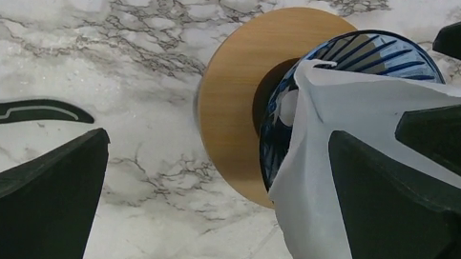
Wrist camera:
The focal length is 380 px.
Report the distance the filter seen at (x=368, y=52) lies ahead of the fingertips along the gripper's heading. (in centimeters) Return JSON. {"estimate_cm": 3.8}
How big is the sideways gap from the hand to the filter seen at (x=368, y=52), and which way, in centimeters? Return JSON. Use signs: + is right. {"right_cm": 6.6}
